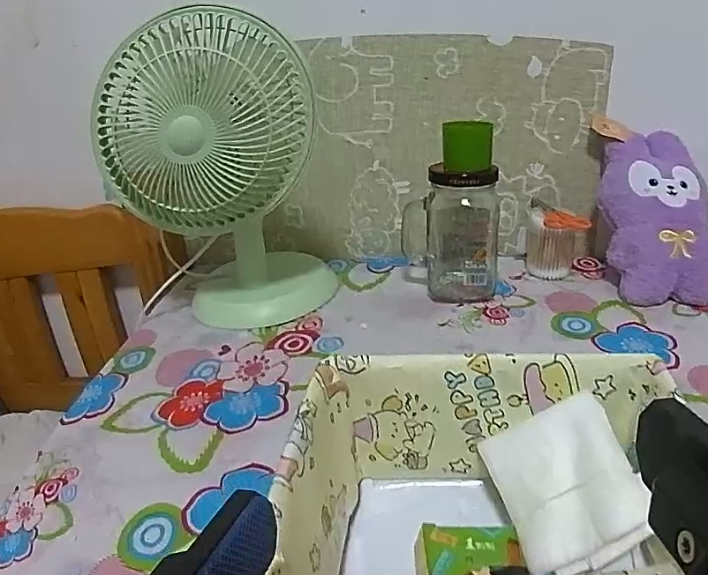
[request] From the camera, how far is the surface at x=621, y=5 in centimeters?
[reply] approximately 54 centimeters
[request] From the camera, how far is the surface at x=398, y=439 in centimeters?
[reply] approximately 31 centimeters
[request] From the camera, how far is the surface at x=553, y=183 in centimeters?
[reply] approximately 65 centimeters
[request] From the camera, how far is the surface at x=229, y=302 in centimeters?
[reply] approximately 58 centimeters
[request] From the camera, how far is the surface at x=49, y=419 in centimeters?
[reply] approximately 59 centimeters
[request] From the camera, how far is the surface at x=488, y=344 in centimeters?
[reply] approximately 49 centimeters
